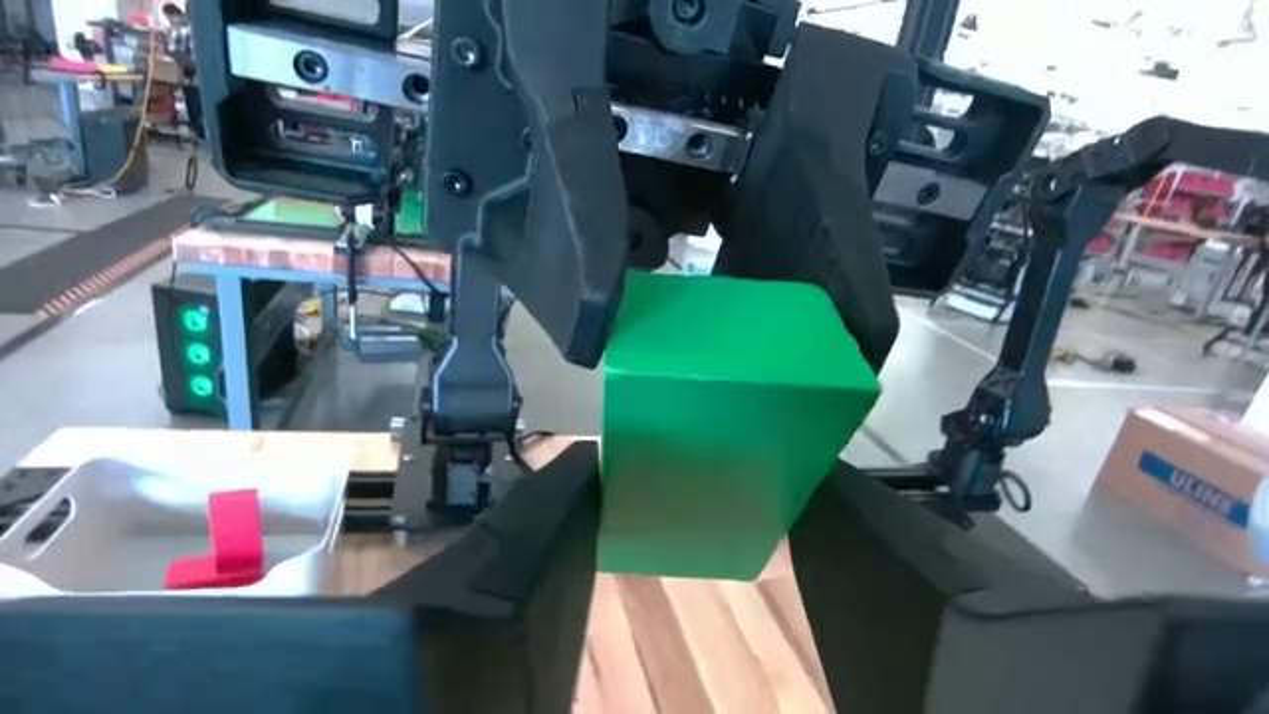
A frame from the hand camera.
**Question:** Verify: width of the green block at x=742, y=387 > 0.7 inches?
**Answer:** Yes

